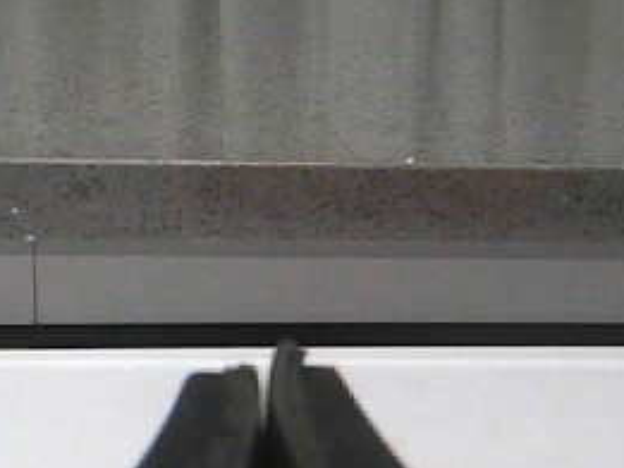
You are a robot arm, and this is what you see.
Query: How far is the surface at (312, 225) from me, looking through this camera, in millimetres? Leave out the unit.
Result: 562
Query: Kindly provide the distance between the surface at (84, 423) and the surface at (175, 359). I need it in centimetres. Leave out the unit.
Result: 6.9
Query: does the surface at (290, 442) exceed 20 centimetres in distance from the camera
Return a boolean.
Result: False
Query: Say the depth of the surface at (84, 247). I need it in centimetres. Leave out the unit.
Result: 55.4
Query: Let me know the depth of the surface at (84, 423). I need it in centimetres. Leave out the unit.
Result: 50.9
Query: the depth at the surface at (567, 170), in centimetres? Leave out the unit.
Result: 56.4
